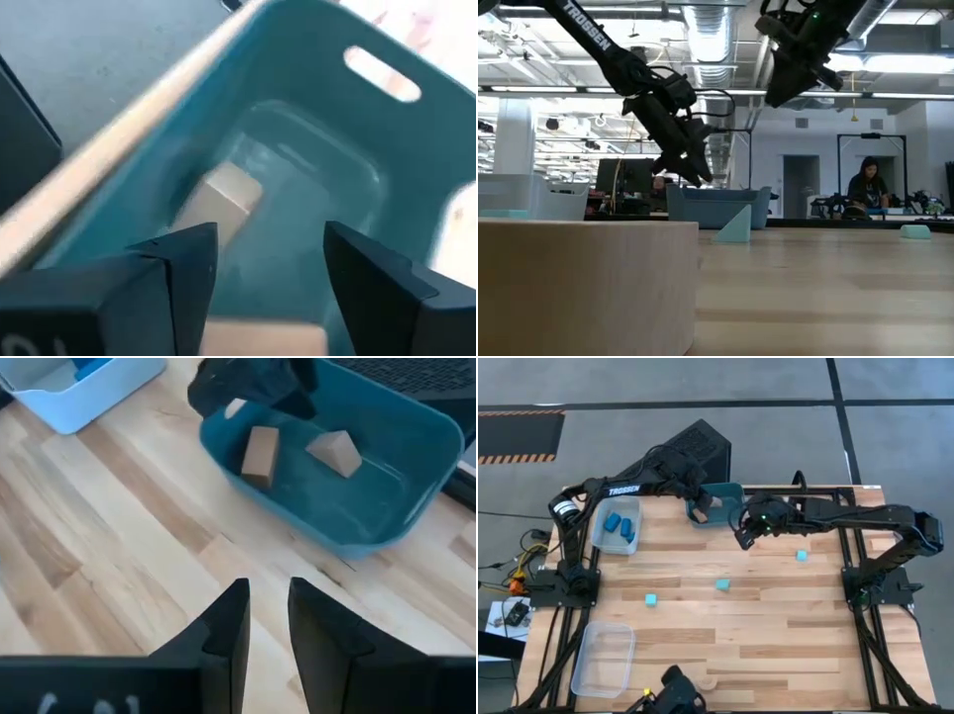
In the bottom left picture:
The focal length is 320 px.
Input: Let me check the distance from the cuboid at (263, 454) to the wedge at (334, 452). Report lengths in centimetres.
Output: 7.5cm
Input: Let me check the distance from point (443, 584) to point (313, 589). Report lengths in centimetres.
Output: 27.1cm
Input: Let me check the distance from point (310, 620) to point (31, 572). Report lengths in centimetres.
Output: 37.3cm
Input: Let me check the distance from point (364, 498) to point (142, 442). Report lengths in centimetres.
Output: 27.4cm
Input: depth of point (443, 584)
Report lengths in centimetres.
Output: 30.1cm
